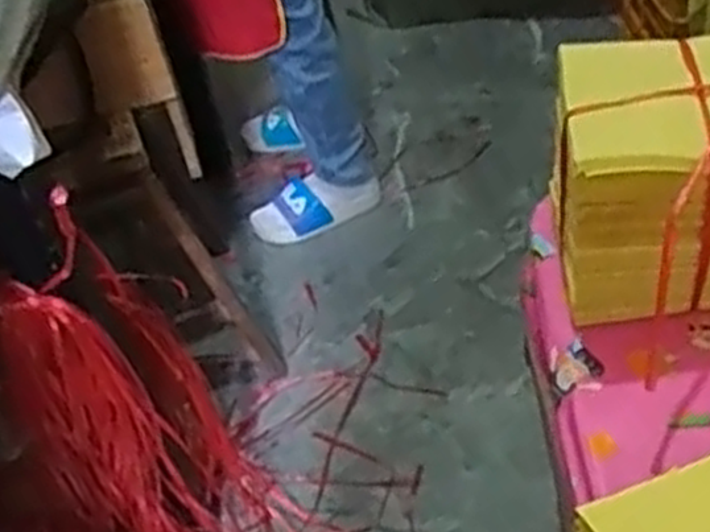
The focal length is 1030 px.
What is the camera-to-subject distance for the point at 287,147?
6.456 ft

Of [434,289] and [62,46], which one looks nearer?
[62,46]

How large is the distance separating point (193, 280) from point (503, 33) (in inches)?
29.79

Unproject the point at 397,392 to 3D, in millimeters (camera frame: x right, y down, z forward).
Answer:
(66, 191, 1548)

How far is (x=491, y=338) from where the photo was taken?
1583mm

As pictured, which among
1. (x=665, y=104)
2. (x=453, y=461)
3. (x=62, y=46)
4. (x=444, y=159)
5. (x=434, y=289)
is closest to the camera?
(x=665, y=104)

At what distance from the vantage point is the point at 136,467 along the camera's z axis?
1220 millimetres

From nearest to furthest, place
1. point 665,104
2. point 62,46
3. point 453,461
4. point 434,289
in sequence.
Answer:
point 665,104, point 62,46, point 453,461, point 434,289

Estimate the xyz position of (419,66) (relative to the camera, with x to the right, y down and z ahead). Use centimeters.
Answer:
(13.0, -39.3, 205.1)

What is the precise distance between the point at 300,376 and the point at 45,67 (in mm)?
571

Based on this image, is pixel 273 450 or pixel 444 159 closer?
pixel 273 450

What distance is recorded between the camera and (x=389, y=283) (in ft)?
5.54

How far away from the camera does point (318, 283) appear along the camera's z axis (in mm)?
1722

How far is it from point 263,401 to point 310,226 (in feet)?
1.20

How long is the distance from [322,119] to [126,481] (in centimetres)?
70.1

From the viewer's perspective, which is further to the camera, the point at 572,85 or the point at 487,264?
the point at 487,264

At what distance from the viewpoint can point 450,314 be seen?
1627 mm

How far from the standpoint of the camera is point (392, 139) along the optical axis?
191.9 centimetres

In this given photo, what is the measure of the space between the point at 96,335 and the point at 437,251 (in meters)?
0.73

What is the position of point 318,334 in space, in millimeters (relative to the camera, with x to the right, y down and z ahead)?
(-54, 110, 1660)

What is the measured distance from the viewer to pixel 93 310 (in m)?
1.17

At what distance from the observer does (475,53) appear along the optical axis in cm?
200.6

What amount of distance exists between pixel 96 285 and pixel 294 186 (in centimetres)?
69.2
